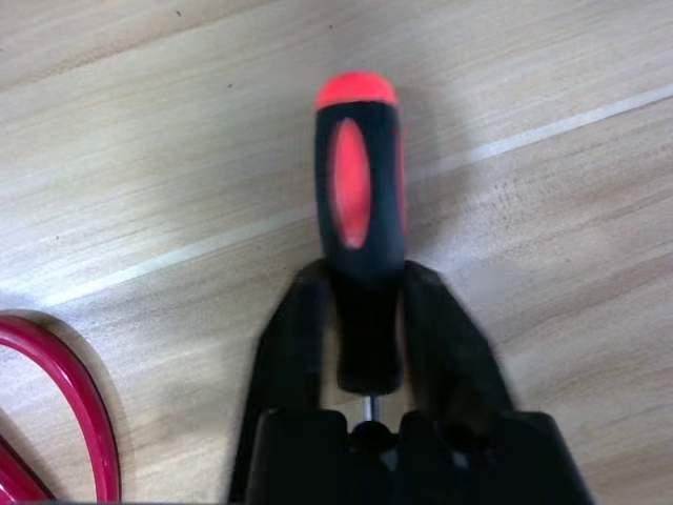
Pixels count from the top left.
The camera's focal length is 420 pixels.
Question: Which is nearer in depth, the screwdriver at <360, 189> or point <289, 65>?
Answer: The screwdriver at <360, 189>.

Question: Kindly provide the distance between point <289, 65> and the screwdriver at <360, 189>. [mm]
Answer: ~50 mm.

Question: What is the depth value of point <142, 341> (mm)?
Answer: ~123 mm.

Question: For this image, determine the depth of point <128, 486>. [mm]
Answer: ~122 mm.

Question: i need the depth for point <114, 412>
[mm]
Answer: ~123 mm.

